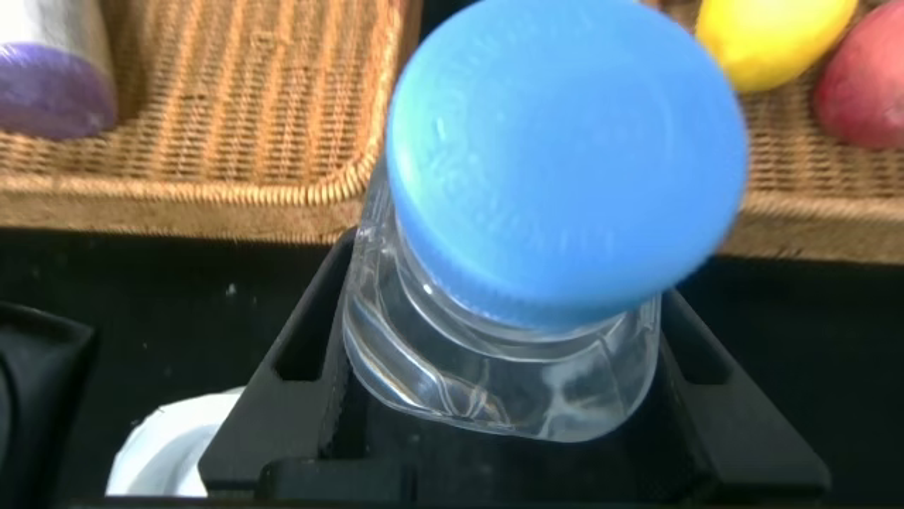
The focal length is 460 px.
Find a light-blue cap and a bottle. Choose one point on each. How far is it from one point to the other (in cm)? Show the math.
Light-blue cap: pixel (567, 136), depth ≈ 6.0 cm
Bottle: pixel (557, 188), depth ≈ 5.8 cm
Offset across the image ≈ 0.7 cm
Depth offset = 6.0 - 5.8 = 0.2 cm
Distance = sqrt(offset across the image^2 + depth offset^2) = sqrt(0.7^2 + 0.2^2) = 0.7 cm
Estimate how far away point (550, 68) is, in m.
0.06
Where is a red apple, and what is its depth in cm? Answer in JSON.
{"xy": [862, 85], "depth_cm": 20.6}
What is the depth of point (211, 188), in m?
0.18
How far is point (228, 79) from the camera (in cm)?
26.6
